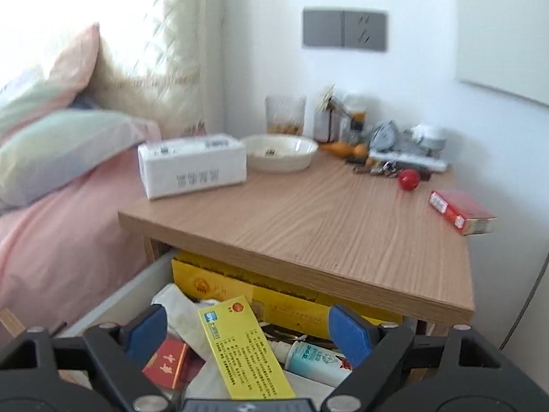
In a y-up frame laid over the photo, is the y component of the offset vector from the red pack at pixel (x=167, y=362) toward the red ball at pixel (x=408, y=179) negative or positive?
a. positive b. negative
a
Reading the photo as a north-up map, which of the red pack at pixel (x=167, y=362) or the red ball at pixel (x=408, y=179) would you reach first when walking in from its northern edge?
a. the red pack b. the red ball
b
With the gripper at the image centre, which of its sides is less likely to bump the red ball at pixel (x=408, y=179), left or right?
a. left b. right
a
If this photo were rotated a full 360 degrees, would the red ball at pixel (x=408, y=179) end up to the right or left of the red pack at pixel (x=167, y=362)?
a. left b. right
b
